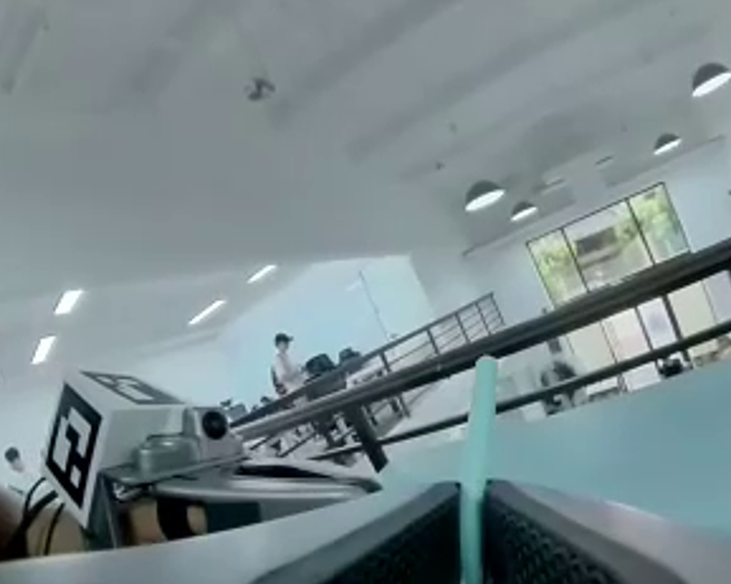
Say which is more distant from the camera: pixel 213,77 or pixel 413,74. pixel 413,74
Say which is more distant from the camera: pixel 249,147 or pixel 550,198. pixel 550,198
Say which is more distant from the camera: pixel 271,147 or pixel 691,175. pixel 691,175
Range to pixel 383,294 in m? 6.10 metres
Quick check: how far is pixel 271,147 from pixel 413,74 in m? 1.69 metres
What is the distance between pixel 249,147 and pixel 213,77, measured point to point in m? 0.96 metres
